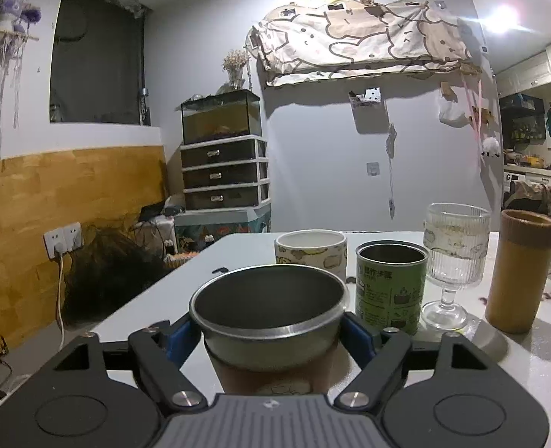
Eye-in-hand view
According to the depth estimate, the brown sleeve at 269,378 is 11 centimetres from the camera.
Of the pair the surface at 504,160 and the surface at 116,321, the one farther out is the surface at 504,160.
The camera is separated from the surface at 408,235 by 59 centimetres.
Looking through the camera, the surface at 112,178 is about 104 centimetres away.
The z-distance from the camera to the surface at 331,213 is 127 centimetres.
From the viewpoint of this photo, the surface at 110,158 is 103 centimetres away.
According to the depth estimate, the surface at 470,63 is 89 centimetres from the camera.
